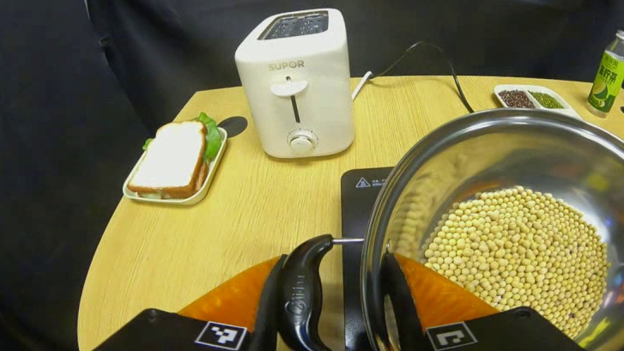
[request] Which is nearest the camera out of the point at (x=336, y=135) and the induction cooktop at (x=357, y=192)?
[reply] the induction cooktop at (x=357, y=192)
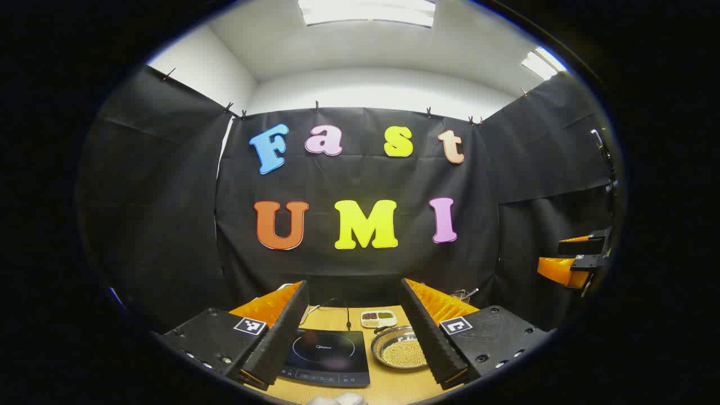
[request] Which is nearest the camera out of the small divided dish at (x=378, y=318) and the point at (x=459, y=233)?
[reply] the small divided dish at (x=378, y=318)
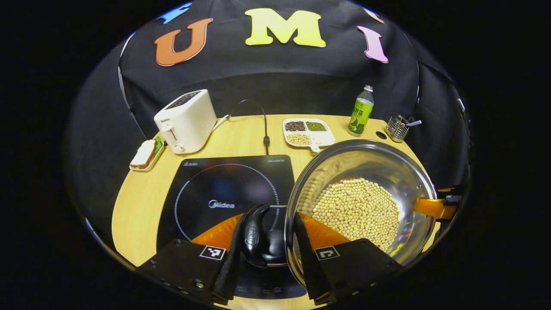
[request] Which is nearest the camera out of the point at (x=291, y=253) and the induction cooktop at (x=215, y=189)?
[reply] the point at (x=291, y=253)
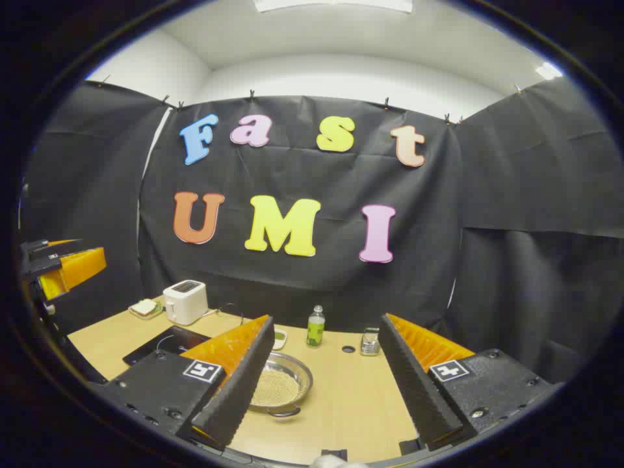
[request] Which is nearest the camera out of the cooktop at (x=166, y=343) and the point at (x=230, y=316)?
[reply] the cooktop at (x=166, y=343)
